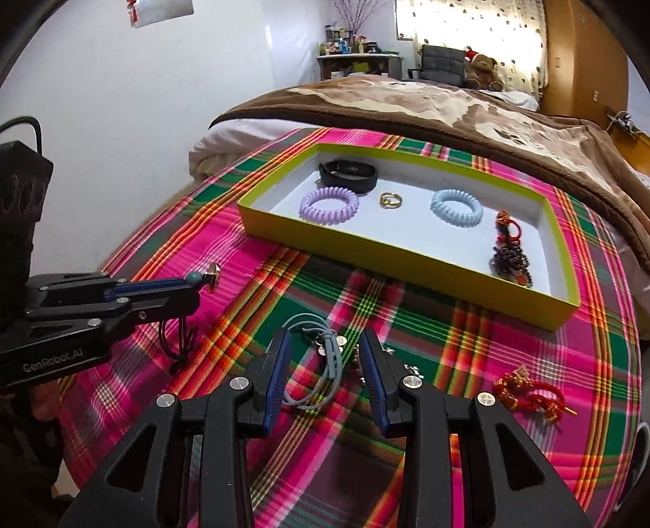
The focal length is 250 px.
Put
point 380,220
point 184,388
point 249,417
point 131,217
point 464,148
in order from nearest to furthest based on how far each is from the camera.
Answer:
point 249,417 < point 184,388 < point 380,220 < point 464,148 < point 131,217

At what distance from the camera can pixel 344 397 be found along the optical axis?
123 mm

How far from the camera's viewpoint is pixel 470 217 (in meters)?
0.194

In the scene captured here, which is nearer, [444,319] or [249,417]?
[249,417]

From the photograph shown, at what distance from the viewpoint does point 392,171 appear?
25.7 centimetres

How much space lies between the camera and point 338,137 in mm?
363

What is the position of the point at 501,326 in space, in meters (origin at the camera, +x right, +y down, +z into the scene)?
(0.120, 0.036, 0.134)

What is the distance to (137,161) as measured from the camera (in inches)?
37.72

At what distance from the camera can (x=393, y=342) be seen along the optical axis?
0.464 feet

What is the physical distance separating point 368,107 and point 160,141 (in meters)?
1.125

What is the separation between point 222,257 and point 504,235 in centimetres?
24.9

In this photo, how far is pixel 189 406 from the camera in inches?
2.61

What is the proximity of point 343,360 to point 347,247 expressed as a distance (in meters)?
0.075

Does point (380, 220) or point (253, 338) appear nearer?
point (253, 338)

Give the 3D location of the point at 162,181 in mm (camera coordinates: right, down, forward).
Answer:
(-915, -519, 1142)

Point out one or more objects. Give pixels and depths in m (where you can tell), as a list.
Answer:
- plaid bedcover (529,350): 0.119 m
- grey-blue cord necklace (321,366)
- gold ring (390,200)
- black cord necklace (183,345)
- purple coil bracelet (329,205)
- light blue coil bracelet (457,207)

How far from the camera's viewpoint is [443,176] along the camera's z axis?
0.761 feet

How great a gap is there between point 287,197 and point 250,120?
0.507 meters
